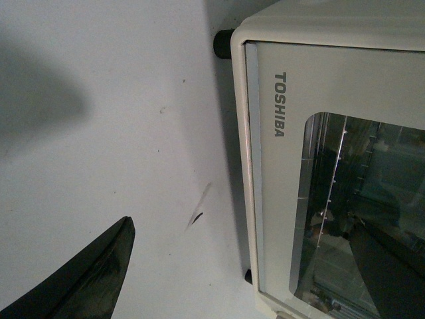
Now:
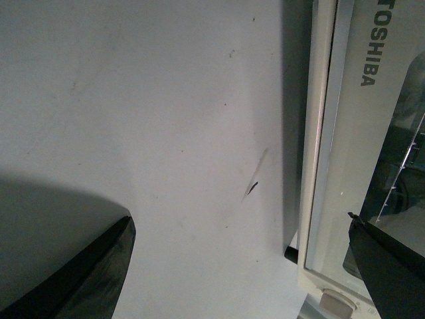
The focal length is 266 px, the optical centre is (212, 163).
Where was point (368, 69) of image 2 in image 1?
[277, 124]
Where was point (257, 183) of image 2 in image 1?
[202, 213]
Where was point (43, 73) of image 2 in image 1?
out of view
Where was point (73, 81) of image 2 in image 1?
[6, 148]
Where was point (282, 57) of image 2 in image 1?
[219, 106]
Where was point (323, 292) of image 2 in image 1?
[277, 314]
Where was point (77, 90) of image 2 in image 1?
[10, 155]
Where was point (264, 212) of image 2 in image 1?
[214, 239]
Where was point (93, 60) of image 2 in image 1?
[25, 131]
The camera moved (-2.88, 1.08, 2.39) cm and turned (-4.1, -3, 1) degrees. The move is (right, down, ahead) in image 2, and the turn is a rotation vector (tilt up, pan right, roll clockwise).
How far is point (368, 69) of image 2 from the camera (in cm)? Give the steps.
Same point in image 1: (277, 124)
Lens distortion: small
Without the rotation = (277, 124) rotated by (4.1, 3, -1) degrees = (292, 102)
Parallax in x = 292 − 368 = -76 px
Pixels from centre = 292 − 212 = 80 px
Depth = (focal length × move right − pixels from centre × move ahead) ÷ parallax = (266 × (-2.88) − 80 × 2.39) ÷ (-76) = (-766.08 − 191.2) ÷ (-76) = -957.28 ÷ (-76) = 12.6 cm
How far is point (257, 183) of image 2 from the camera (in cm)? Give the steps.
Same point in image 1: (202, 213)
Lens distortion: small
Without the rotation = (202, 213) rotated by (4.1, 3, -1) degrees = (217, 194)
Parallax in x = 217 − 257 = -40 px
Pixels from centre = 217 − 212 = 5 px
Depth = (focal length × move right − pixels from centre × move ahead) ÷ parallax = (266 × (-2.88) − 5 × 2.39) ÷ (-40) = (-766.08 − 11.95) ÷ (-40) = -778.03 ÷ (-40) = 19.5 cm
